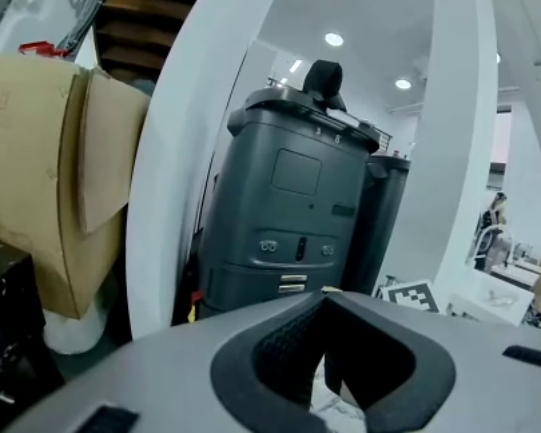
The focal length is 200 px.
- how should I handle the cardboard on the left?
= Grip it gently by an edge and move slowly so it doesn't crush or tip.
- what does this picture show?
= A tilted wrist-camera view of an indoor space with large plastic containers standing between white pillars, and a work area off to the right.
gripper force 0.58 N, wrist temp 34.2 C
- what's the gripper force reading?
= The gripper force is 0.58 N.
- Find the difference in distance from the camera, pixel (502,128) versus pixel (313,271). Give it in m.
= 2.092
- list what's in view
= Dark grey bins, a cardboard box, white pillars, a black-and-white marker, ceiling lights and a person in the background.
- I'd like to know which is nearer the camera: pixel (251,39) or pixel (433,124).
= pixel (433,124)
